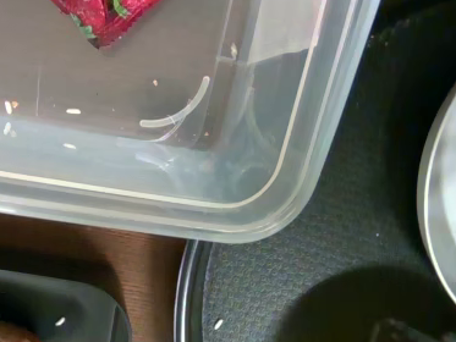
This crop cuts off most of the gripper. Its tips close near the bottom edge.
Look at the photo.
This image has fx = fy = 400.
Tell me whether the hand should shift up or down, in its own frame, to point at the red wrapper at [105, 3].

up

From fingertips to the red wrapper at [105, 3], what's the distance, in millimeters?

139 millimeters

